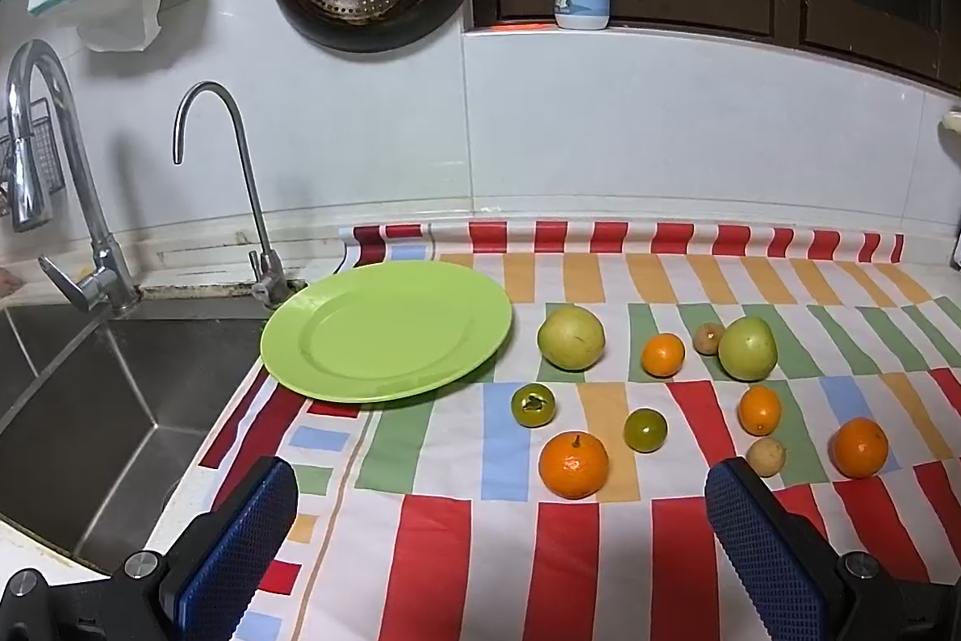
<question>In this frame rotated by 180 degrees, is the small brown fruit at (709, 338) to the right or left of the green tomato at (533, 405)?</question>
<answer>Left.</answer>
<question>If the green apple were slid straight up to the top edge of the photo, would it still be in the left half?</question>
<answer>No.</answer>
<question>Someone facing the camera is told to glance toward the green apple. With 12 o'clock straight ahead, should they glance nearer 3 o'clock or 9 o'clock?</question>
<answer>9 o'clock.</answer>
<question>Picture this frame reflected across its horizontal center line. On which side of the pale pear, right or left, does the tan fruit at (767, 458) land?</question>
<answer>Right.</answer>
